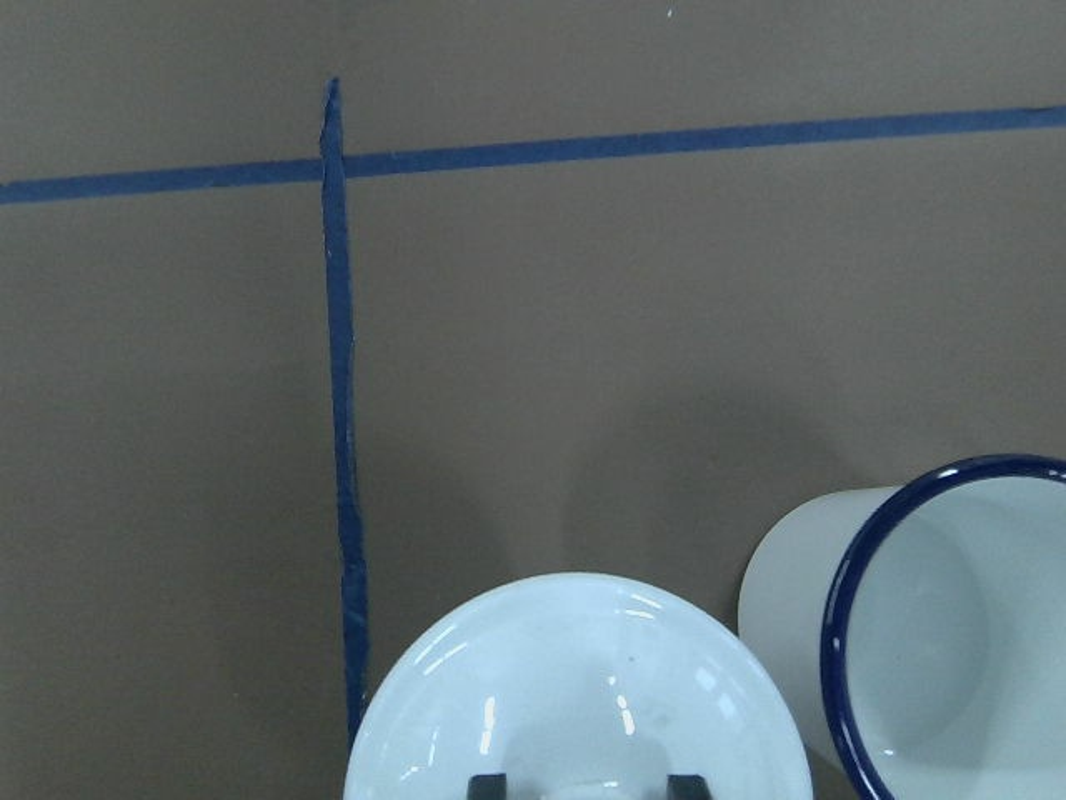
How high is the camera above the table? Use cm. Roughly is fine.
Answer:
30
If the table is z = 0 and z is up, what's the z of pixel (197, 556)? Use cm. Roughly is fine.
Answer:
0
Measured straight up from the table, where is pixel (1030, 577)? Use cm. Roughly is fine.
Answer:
5
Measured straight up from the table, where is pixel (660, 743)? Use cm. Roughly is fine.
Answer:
10
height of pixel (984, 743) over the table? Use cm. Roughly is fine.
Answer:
3
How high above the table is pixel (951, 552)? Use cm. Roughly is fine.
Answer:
2
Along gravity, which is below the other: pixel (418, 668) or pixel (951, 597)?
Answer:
pixel (951, 597)
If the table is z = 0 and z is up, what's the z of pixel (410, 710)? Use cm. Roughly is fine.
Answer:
10
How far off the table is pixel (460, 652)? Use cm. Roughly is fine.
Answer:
10
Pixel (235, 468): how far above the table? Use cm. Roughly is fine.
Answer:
0
